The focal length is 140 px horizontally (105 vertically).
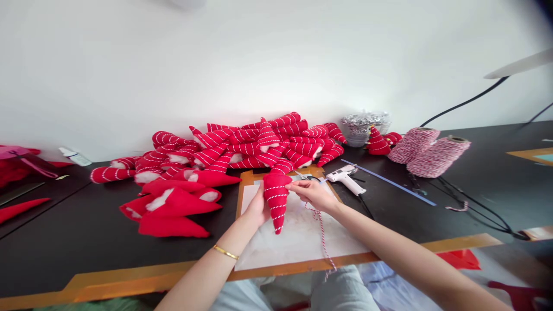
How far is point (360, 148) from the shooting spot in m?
0.675

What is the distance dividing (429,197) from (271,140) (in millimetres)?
510

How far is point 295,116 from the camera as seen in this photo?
0.574 m

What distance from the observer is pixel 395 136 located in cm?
62.8

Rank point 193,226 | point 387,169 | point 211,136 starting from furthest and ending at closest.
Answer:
point 387,169, point 211,136, point 193,226

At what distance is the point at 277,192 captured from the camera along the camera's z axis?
0.319 meters

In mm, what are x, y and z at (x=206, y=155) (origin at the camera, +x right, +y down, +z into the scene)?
(-245, -2, 466)

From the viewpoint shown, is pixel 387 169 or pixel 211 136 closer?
pixel 211 136

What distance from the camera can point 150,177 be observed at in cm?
48.7

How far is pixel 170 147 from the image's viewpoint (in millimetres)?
512

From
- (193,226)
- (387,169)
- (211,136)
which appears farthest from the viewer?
(387,169)

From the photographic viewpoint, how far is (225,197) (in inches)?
17.44

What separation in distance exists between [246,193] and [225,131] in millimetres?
301

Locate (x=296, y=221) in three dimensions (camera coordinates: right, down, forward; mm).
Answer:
(48, 225, 347)

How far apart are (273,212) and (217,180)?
0.229m

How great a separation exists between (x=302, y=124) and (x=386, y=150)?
1.254 feet

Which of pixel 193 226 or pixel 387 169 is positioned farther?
pixel 387 169

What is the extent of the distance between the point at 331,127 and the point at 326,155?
206mm

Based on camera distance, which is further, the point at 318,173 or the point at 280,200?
the point at 318,173

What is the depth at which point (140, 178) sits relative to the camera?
483 mm

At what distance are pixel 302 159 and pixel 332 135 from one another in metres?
0.259

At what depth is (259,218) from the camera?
31.4cm

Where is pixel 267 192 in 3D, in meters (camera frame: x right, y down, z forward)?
(-0.025, 0.117, 0.327)
